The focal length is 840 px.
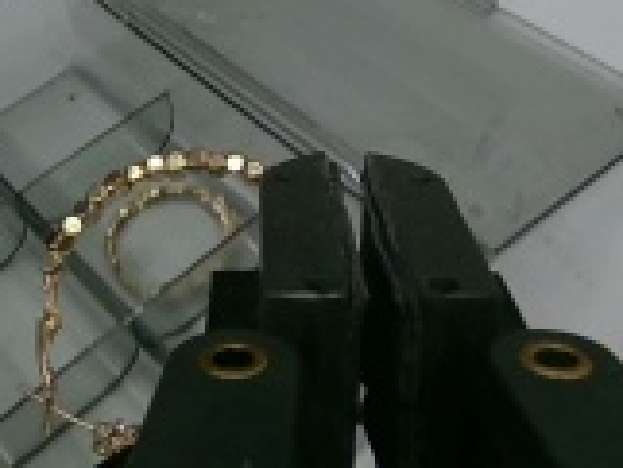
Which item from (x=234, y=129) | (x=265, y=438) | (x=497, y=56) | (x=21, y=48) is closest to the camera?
(x=265, y=438)

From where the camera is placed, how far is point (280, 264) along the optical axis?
0.267ft

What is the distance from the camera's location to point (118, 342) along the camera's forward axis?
24.7cm

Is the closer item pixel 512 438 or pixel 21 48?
pixel 512 438

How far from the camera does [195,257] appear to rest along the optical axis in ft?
0.860

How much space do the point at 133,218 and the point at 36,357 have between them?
54 millimetres

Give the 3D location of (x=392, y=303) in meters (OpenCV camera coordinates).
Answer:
(0.008, 0.007, 0.082)

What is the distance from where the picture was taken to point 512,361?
0.071 meters

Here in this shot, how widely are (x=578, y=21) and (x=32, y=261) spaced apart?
219mm

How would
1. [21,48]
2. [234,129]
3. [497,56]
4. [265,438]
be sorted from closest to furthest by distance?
[265,438]
[234,129]
[21,48]
[497,56]

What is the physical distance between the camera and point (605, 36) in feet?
1.042

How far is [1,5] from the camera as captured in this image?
10.73 inches

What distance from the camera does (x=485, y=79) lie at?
0.304 m

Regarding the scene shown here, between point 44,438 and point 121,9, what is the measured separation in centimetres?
13.5

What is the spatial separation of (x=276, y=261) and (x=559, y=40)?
262 millimetres

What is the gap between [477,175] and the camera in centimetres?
28.1

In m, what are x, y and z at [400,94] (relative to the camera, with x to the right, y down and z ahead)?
(0.032, -0.050, 0.302)

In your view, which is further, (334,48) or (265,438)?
(334,48)

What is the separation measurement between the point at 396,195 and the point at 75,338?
0.176 meters

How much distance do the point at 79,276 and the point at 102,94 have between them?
8.1 cm

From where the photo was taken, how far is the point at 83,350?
9.70 inches

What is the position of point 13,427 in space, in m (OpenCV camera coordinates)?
(-0.082, 0.053, 0.233)
